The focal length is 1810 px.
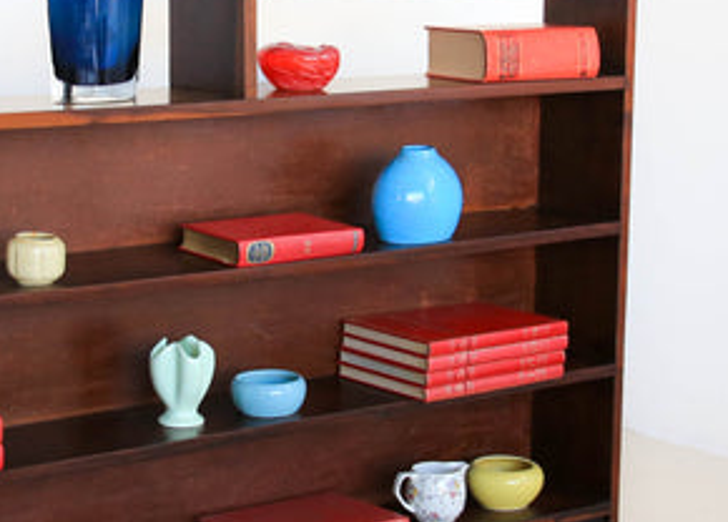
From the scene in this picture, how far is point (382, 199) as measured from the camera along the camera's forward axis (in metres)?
3.76

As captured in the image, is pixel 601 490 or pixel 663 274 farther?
pixel 663 274

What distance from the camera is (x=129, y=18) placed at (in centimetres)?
337

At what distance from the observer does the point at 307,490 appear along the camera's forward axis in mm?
3991

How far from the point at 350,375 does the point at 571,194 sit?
672 millimetres

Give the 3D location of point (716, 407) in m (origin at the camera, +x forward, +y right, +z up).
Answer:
(5.00, 0.96, -0.40)

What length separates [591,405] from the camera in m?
4.18

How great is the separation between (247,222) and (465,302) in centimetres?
73

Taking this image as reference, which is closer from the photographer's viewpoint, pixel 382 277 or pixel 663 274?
pixel 382 277

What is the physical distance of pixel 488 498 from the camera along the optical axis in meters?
4.02

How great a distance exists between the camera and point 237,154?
378 centimetres

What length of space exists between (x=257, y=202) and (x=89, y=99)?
0.57 meters

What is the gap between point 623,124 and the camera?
400 centimetres

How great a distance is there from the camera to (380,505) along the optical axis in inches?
161

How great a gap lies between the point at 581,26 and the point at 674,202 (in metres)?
1.11

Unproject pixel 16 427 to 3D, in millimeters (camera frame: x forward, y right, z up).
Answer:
(3532, -681, -327)

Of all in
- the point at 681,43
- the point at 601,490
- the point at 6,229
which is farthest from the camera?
the point at 681,43

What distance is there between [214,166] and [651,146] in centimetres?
175

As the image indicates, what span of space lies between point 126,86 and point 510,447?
57.2 inches

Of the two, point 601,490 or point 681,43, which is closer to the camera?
point 601,490

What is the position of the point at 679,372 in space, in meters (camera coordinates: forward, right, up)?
(5.10, 0.88, -0.31)

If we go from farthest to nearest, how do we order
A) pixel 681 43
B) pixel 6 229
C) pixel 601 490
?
pixel 681 43 → pixel 601 490 → pixel 6 229

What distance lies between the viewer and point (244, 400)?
142 inches
